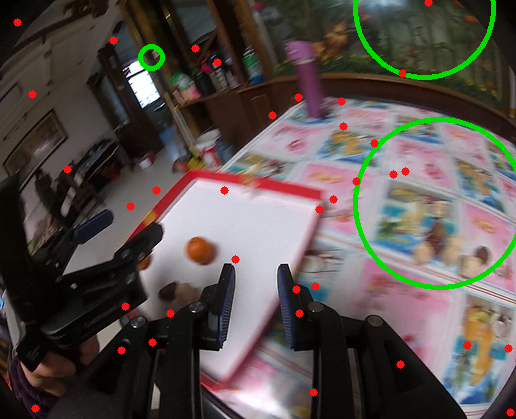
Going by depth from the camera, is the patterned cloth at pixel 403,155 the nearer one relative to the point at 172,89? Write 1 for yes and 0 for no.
1
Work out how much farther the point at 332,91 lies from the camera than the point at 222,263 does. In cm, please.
77.9 cm.
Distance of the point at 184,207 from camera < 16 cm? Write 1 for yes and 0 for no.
0
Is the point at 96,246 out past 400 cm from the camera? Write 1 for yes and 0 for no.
0
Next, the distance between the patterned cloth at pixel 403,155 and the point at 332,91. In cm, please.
103.3 cm.
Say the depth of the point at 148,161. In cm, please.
283.1 cm.
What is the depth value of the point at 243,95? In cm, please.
125.7 cm.
